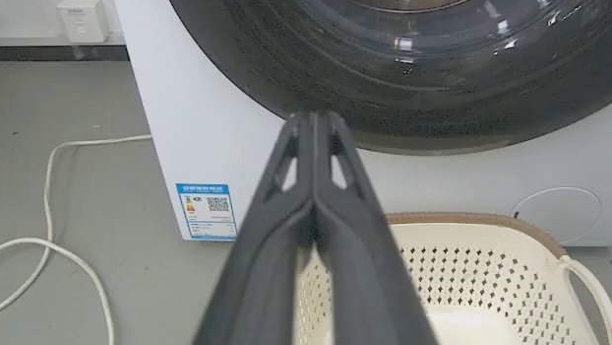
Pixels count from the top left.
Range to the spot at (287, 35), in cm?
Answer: 44.8 centimetres
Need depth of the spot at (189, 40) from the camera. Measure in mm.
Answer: 480 millimetres
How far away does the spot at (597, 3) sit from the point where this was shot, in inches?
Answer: 15.3 inches
